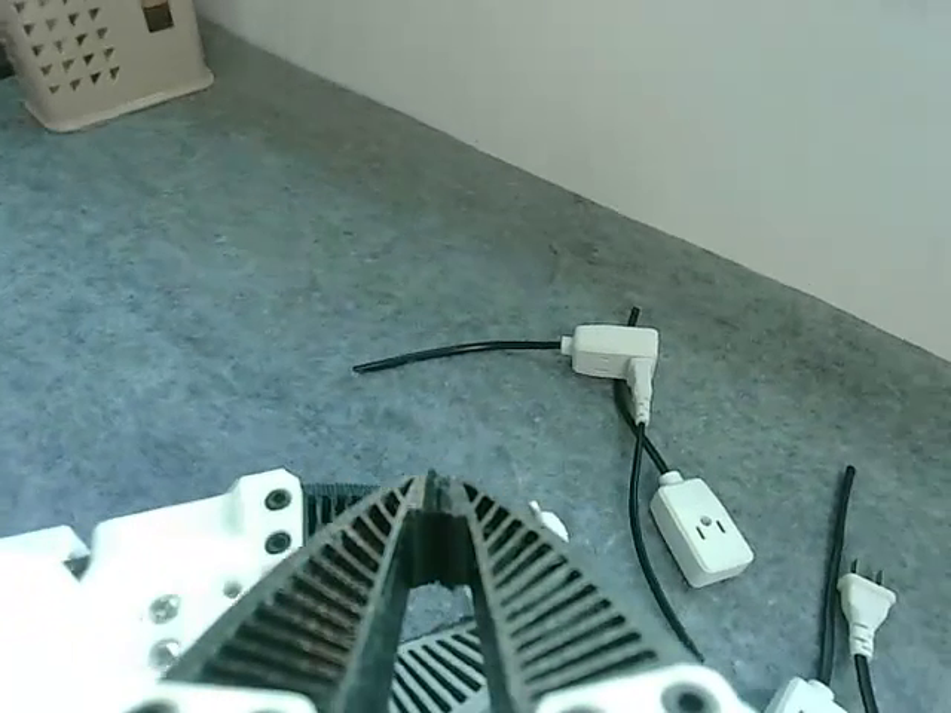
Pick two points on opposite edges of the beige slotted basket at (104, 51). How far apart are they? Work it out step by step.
Physical size: about 15.2 cm
Opposite edges: (12, 66), (207, 66)
Size in pixels = 207 - 12 = 195 px
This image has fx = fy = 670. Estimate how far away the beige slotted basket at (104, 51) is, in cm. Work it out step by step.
Distance = focal length * physical size / size in pixels = 670 * 15.2 / 195 = 52.2 cm
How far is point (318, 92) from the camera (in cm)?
61.6
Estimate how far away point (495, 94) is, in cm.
55.0
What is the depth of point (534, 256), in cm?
48.1
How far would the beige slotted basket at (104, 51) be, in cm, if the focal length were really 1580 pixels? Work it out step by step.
Distance = focal length * physical size / size in pixels = 1580 * 15.2 / 195 = 123.2 cm
